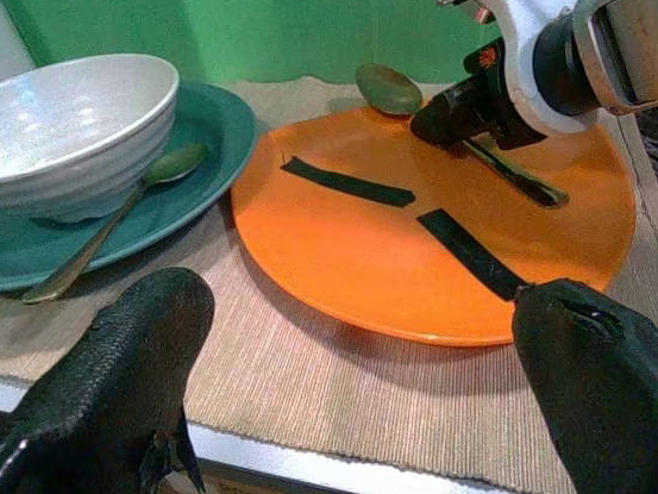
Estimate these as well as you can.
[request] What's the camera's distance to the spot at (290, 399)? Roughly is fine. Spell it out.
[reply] twenty centimetres
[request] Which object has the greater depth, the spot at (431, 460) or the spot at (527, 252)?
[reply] the spot at (527, 252)
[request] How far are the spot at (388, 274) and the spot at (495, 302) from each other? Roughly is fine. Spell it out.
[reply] five centimetres
